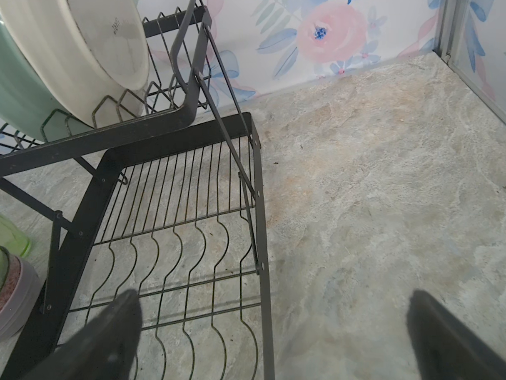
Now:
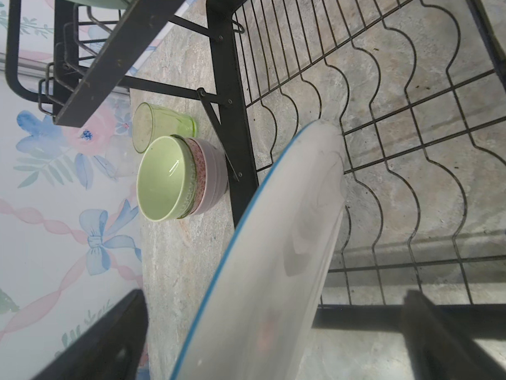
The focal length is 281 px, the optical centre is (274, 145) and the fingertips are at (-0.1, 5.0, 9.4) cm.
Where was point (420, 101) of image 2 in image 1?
[220, 278]
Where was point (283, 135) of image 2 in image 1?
[114, 282]
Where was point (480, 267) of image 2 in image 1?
out of view
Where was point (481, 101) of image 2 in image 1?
[257, 291]
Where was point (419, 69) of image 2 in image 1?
[230, 257]
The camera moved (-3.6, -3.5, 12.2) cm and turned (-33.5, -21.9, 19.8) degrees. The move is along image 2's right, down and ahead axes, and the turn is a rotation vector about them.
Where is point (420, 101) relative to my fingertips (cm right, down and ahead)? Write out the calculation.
Match in image 1: (220, 278)
Lens distortion: small
Corrected for the turn = (220, 278) rotated by (33.5, 21.9, -19.8) degrees = (347, 98)
Disparity in x = 347 − 420 = -73 px
Pixels from centre = 347 − 274 = 73 px
Depth = (focal length × move right − pixels from centre × move ahead) / disparity = (281 × (-3.6) − 73 × 12.2) / (-73) = (-1011.6 − 890.6) / (-73) = -1902.2 / (-73) = 26.1 cm
Right of the camera ≈ 13.6 cm
Down from the camera ≈ -3.8 cm
Offset = (right, down, depth) − fingertips = (13.6, -3.8, 26.1) − (-0.1, 5.0, 9.4) = (13.7, -8.8, 16.7) cm
Between the fingers? no
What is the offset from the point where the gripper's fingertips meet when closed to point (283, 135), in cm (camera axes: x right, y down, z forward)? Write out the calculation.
Match in image 1: (114, 282)
Lens distortion: small, but non-square pixels can throw off triangulation
Depth by eye ≈ 35.6 cm
Right of the camera = (x − centre x) × depth / focal length = (283 − 274) × 35.6 / 281 = 1.1 cm
Down from the camera = (y − centre y) × depth / focal length = (135 − 145) × 35.6 / 281 = -1.3 cm
Offset = (right, down, depth) − fingertips = (1.1, -1.3, 35.6) − (-0.1, 5.0, 9.4) = (1.2, -6.3, 26.2) cm
Between the fingers? no
